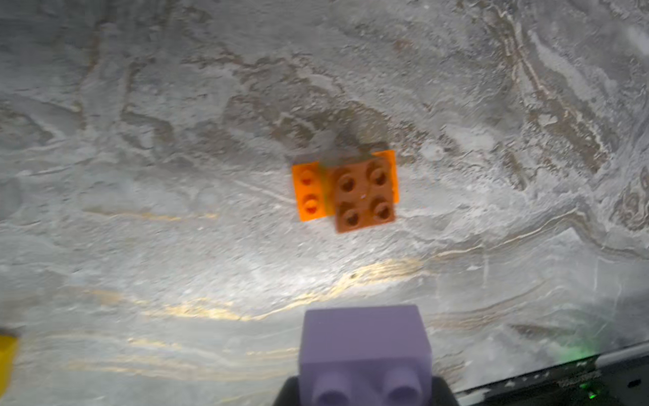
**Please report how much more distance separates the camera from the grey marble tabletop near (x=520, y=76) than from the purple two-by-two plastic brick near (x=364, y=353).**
0.135 meters.

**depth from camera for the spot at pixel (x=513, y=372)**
0.256 meters.

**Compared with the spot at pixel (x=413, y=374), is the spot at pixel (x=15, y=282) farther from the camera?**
Yes.

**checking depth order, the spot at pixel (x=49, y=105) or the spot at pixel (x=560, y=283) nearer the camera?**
The spot at pixel (x=49, y=105).

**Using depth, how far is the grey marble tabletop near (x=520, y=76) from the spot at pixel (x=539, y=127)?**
0.037 meters.

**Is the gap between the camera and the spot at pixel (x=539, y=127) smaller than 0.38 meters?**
Yes.

